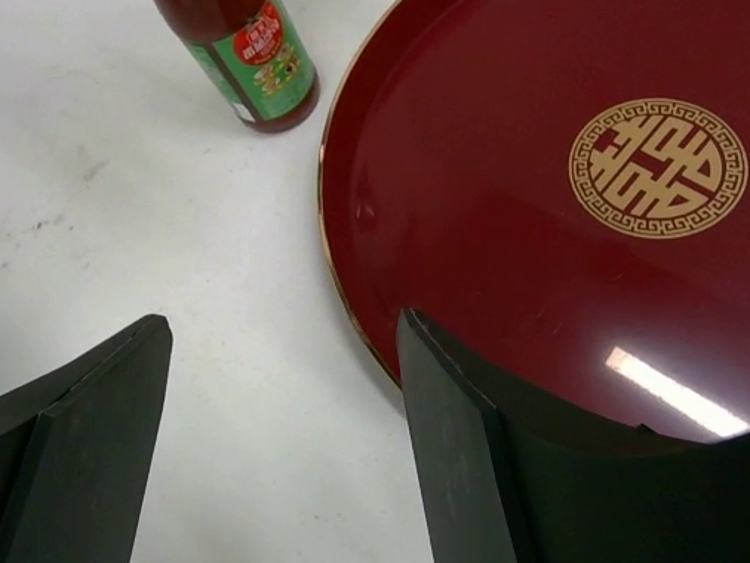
[request] I'd like the distance from the camera to the green label at (276, 76). Roughly is fine.
[reply] 12 inches
[request] If the jaws kept going straight ahead, would they pass within 0.84 inches of the green label at (276, 76)? Yes or no?
[reply] no
